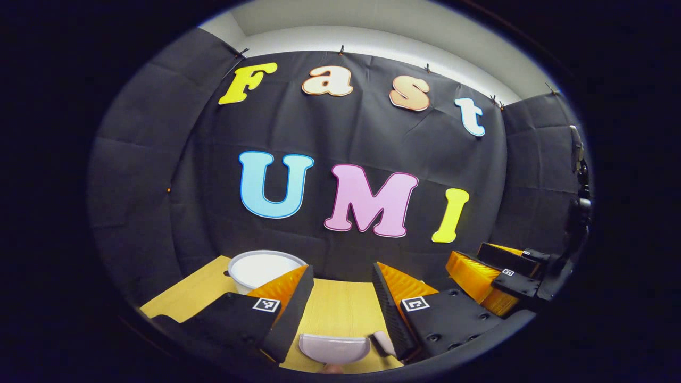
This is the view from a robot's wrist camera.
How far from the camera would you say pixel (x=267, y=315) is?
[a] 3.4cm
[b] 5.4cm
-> b
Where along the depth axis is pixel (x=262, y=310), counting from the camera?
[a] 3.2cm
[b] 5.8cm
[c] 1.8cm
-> b
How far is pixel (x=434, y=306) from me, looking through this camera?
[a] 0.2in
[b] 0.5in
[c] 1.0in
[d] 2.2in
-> d
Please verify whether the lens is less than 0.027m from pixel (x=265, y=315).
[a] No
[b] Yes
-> a
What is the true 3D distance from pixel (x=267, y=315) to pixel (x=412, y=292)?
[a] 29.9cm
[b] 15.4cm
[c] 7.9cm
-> c
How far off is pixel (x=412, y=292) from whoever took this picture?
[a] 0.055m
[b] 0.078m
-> b
